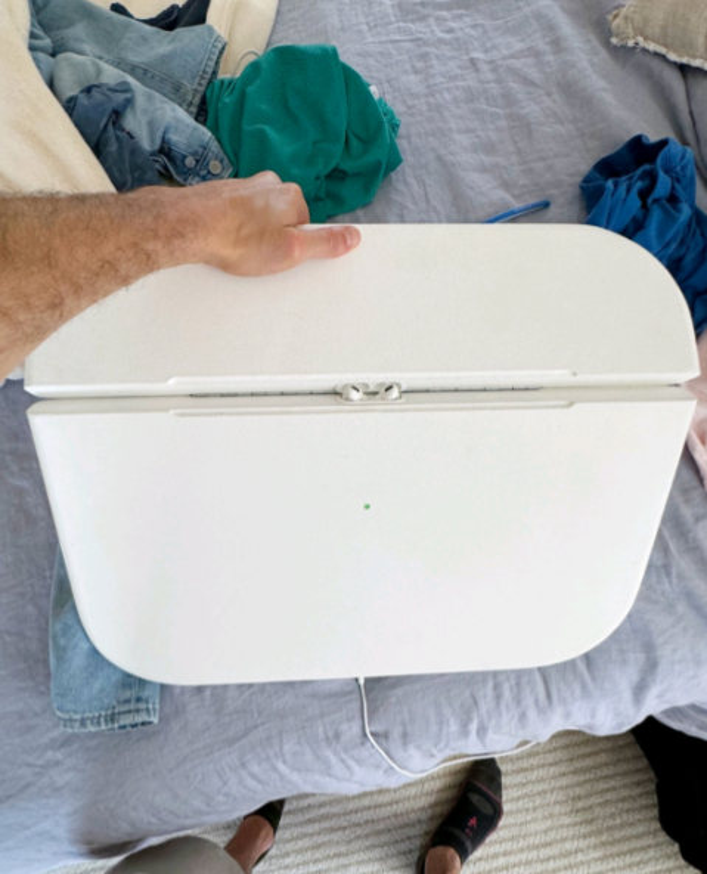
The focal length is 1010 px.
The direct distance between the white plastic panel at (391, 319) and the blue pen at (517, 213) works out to 0.347 m.
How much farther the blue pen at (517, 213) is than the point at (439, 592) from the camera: 0.235 m.
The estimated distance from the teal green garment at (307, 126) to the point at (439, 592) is 0.493 m.
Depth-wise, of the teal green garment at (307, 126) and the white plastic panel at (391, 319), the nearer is the white plastic panel.
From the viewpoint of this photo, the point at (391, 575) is 0.798 m away.
